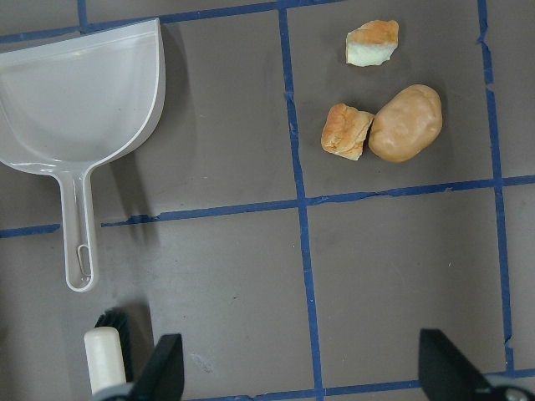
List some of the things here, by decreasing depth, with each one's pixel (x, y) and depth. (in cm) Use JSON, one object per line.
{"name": "white dustpan", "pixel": [69, 109], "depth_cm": 47.3}
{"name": "white handled brush", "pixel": [107, 344], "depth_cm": 43.2}
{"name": "bread piece", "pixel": [344, 132], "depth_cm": 43.2}
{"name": "bread piece", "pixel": [374, 43], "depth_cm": 43.2}
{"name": "brown potato", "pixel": [412, 119], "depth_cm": 42.1}

